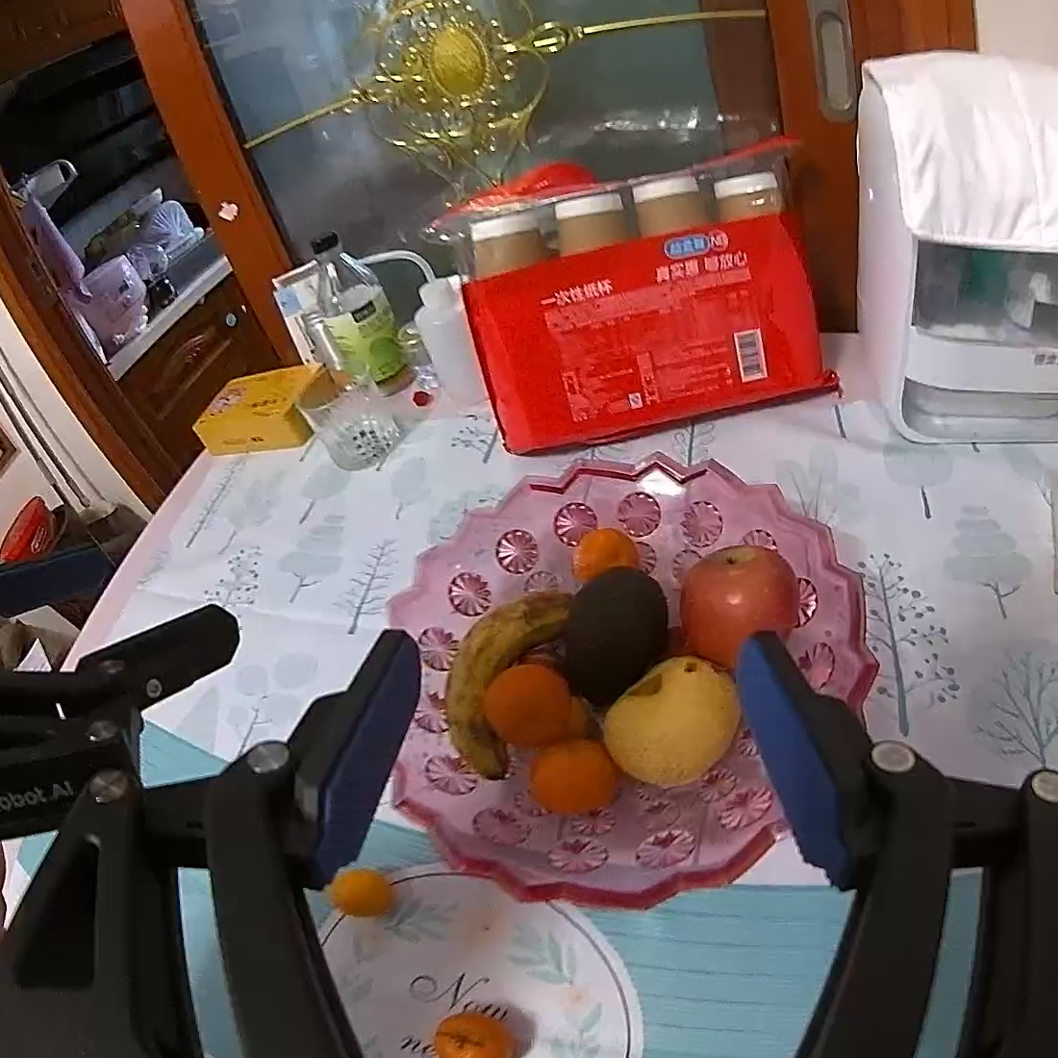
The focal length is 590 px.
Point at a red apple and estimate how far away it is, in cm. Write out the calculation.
Location: (739, 592)
Edge pixels: (684, 635), (790, 567)
Size in pixels = √((790 - 684)² + (635 - 567)²) = 126 px
True size ≈ 6.7 cm
Distance from the camera = focal length · true size / size in pixels = 590 · 6.7 / 126 = 31.4 cm
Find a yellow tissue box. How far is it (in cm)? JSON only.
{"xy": [252, 415], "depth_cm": 62.0}
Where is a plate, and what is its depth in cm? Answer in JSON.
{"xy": [659, 844], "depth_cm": 24.1}
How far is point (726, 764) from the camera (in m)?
0.28
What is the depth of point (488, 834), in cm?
24.9
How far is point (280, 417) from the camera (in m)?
0.60
